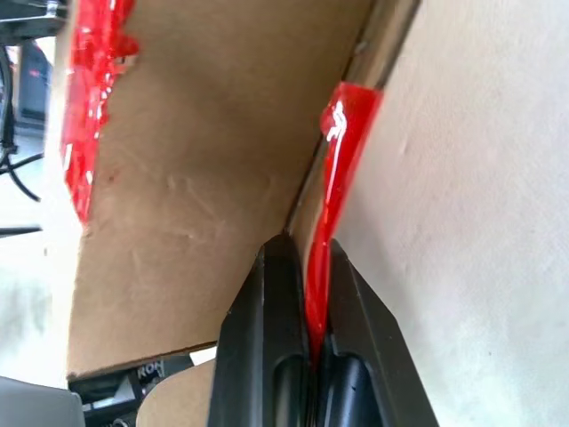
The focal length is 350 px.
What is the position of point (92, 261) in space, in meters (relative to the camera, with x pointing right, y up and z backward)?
(-0.041, -0.011, -0.077)

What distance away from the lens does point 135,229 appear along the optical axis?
0.078 m

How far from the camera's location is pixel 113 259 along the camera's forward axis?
8.0cm

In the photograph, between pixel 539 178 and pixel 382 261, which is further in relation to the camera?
pixel 382 261

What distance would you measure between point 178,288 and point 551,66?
100mm

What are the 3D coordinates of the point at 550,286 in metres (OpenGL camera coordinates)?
(0.059, -0.016, -0.075)

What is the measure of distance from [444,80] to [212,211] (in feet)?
0.221

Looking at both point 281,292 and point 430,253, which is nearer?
point 281,292

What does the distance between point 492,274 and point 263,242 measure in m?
0.058

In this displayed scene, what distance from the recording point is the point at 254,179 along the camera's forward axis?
87 millimetres

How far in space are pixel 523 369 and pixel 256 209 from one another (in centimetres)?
7.3

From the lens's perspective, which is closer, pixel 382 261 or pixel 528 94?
pixel 528 94

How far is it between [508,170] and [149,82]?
79 mm

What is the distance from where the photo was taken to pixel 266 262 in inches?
2.83

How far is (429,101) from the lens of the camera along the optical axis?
0.298 ft

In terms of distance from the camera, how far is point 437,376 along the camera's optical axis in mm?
94

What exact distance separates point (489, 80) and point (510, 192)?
0.088 feet

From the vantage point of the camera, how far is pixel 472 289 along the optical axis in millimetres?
87

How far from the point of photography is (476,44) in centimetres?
8.3

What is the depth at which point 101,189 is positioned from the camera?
0.069 m

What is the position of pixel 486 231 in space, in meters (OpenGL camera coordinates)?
(0.051, -0.004, -0.084)
